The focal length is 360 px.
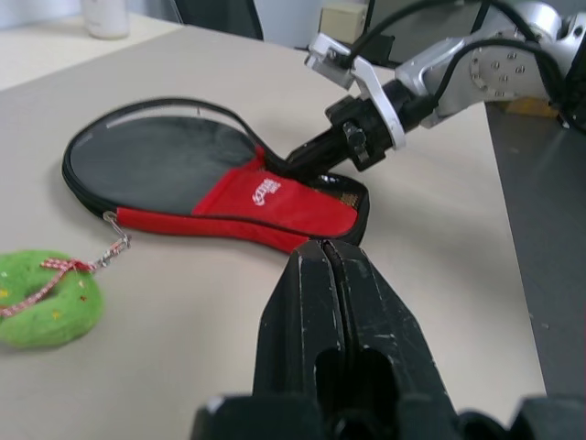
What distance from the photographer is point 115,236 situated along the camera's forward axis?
269 millimetres

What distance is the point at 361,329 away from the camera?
0.062 meters

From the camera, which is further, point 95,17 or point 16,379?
point 95,17

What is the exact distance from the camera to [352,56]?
0.921ft

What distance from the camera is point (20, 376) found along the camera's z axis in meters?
0.184

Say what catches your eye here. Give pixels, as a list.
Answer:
- mesh (345, 197)

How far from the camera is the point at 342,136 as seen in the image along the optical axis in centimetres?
30.9

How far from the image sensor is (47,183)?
30.5 centimetres

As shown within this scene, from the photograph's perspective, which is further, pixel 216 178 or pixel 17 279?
pixel 216 178

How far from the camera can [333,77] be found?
29.8 cm

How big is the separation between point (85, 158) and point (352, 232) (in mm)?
246

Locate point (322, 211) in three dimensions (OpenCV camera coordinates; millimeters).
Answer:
(24, -8, 294)

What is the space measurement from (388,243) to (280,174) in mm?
115

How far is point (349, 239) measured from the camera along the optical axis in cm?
27.4

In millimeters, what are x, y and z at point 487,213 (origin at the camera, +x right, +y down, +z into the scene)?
(190, -8, 351)

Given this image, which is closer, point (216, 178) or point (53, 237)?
point (53, 237)

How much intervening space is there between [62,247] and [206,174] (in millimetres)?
130

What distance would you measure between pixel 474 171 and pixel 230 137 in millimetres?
276
